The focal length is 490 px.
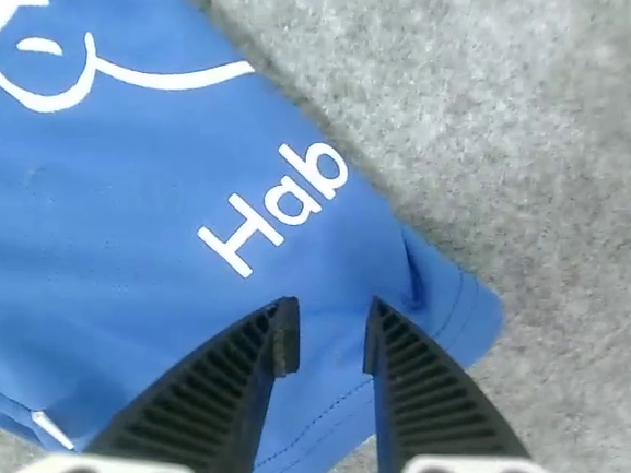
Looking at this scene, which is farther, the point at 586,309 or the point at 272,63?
the point at 586,309

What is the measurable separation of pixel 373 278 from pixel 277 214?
3.2 cm

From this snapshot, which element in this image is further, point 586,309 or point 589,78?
point 586,309

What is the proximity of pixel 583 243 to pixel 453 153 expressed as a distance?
5.1 centimetres

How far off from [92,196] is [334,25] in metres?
0.078

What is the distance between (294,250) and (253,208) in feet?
0.054

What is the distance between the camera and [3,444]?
177mm

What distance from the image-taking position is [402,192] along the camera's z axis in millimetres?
144

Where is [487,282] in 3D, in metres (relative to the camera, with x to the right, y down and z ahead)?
(0.054, 0.015, 0.155)

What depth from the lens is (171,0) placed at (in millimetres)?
124

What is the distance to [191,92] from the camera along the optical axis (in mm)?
131

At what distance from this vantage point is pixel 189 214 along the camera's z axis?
13.4 centimetres

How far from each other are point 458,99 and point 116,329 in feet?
0.381

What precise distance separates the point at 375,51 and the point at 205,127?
0.163 ft

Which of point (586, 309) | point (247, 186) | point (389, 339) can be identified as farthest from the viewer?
point (586, 309)

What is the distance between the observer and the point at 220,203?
134 mm

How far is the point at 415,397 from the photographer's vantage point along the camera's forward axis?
9.4cm

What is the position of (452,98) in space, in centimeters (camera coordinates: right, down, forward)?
(3.7, -3.8, 13.4)

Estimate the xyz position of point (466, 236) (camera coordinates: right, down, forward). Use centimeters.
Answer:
(4.6, 0.0, 14.9)

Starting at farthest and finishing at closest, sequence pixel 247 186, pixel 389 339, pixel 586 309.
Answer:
1. pixel 586 309
2. pixel 247 186
3. pixel 389 339

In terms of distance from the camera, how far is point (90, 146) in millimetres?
135

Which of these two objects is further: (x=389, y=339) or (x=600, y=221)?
(x=600, y=221)

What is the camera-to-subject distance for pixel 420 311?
0.138 meters
